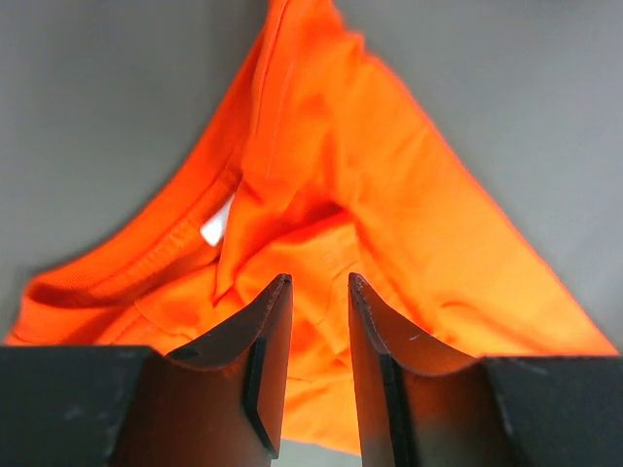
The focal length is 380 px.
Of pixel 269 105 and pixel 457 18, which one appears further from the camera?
pixel 457 18

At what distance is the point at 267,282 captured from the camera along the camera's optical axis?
7.75 inches

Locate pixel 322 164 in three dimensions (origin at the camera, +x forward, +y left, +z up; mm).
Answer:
(173, -3, 31)

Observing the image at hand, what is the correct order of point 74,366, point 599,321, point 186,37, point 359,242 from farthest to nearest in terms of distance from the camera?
1. point 599,321
2. point 359,242
3. point 186,37
4. point 74,366

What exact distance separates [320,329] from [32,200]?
0.501 feet

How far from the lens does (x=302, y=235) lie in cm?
18.7

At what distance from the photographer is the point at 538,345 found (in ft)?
1.129

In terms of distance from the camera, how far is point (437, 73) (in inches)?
7.91

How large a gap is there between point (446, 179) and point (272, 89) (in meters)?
0.116

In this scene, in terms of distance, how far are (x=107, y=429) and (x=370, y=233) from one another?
17.9 cm

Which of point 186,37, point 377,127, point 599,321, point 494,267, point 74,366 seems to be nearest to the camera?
point 74,366

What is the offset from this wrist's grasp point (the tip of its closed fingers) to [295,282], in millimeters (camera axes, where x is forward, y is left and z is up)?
(49, 12, -6)

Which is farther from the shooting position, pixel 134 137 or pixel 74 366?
pixel 134 137

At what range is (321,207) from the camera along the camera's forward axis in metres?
0.190

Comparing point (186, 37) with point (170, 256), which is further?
point (170, 256)

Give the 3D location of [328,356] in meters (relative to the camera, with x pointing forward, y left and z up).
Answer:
(0.244, -0.008, -0.078)

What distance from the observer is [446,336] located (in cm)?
28.4

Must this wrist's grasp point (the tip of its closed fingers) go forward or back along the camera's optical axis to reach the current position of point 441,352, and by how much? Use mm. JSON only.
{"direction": "back", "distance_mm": 72}

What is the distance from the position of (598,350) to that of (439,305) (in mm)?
263

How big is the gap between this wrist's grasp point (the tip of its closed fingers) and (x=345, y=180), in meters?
0.055

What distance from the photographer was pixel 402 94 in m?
0.180

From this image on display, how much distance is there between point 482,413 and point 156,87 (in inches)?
6.63

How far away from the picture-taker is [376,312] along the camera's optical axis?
104 millimetres

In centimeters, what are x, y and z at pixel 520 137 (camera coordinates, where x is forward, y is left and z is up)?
(24.0, -13.0, 6.1)

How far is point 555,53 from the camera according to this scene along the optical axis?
222mm

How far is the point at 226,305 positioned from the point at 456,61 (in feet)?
0.591

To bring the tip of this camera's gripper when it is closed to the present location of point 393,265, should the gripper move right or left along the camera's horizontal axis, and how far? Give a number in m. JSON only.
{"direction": "right", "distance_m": 0.044}
